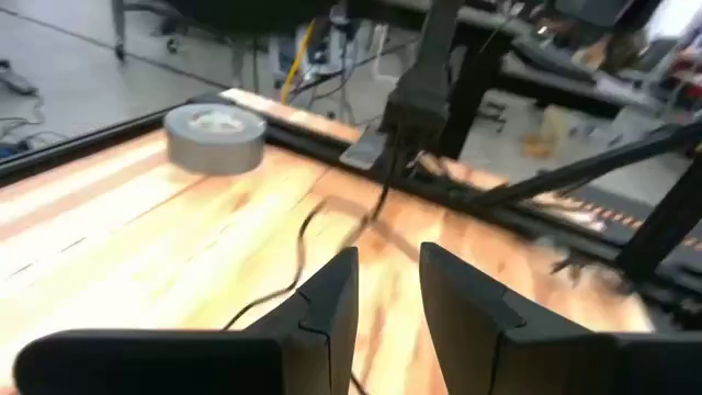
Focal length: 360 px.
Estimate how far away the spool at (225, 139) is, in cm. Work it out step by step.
Physical size ≈ 12.3 cm
Endpoints: (168, 139), (263, 139)
Apparent size = 263 − 168 = 95 px
Depth = focal length × physical size ÷ apparent size = 360 × 12.3 ÷ 95 = 46.6 cm
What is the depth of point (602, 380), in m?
0.04
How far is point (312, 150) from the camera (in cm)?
56.8
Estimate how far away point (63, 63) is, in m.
2.43
